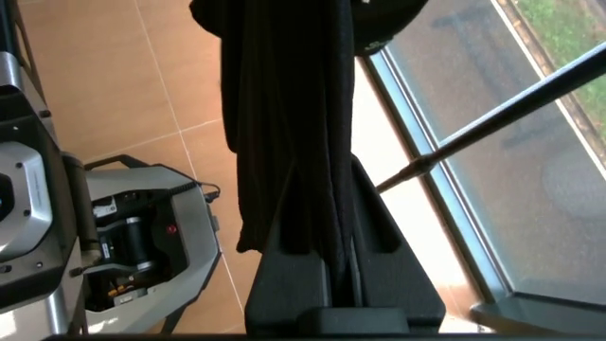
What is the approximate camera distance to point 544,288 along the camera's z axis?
1233 millimetres

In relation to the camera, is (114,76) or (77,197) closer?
(77,197)

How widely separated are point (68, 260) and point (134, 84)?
3.736 ft

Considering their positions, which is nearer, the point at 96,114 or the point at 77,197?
the point at 77,197

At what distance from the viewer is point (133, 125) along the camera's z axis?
1.266 meters

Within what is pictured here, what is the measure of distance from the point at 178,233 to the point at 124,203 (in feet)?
0.659

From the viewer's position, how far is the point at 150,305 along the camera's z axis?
3.018ft

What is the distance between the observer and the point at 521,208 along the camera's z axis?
4.011ft

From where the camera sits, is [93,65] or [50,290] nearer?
[50,290]

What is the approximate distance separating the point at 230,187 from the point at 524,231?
1218 millimetres

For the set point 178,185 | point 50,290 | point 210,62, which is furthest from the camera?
point 210,62

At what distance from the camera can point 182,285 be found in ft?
3.136

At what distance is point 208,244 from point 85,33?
3.673 feet

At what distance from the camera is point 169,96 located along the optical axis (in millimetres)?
1321

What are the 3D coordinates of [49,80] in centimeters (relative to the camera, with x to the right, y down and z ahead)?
(-105.3, -37.7, 124.9)

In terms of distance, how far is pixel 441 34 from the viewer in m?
1.241

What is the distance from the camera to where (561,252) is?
1122mm

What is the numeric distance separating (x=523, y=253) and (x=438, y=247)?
0.338 meters

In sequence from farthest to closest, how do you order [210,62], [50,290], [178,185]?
[210,62] → [178,185] → [50,290]

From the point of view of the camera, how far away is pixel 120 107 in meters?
1.275

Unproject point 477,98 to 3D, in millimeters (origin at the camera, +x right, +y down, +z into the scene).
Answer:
(692, -291, 1204)

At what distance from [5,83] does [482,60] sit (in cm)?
130.3

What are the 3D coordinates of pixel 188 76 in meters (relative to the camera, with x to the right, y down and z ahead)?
(-0.508, -0.425, 1.356)
